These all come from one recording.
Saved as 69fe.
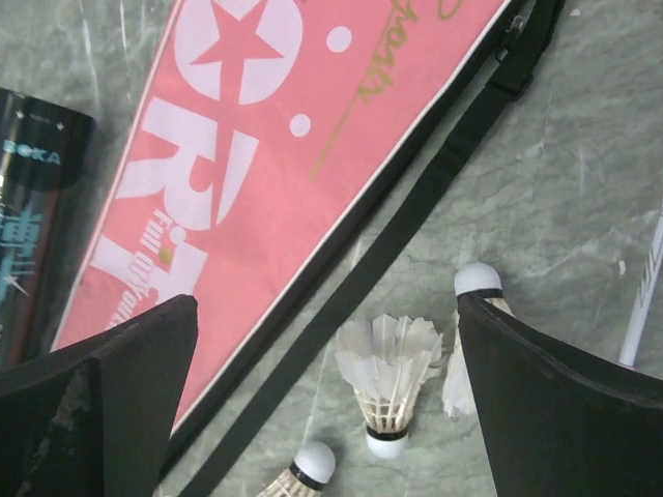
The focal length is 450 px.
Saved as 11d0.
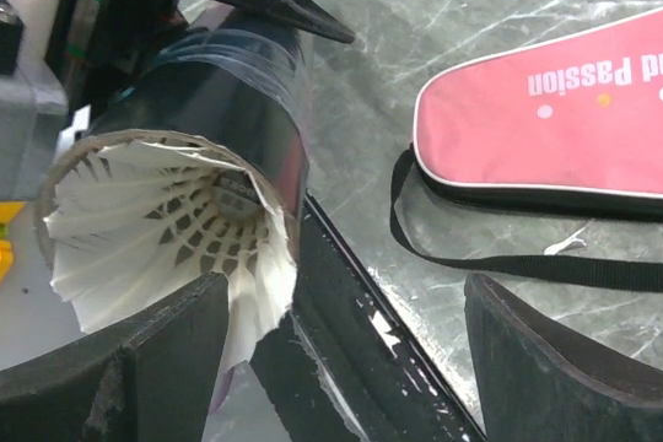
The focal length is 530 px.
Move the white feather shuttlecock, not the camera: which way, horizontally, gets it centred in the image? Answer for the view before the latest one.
left

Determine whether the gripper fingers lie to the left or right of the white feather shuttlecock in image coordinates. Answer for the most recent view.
right

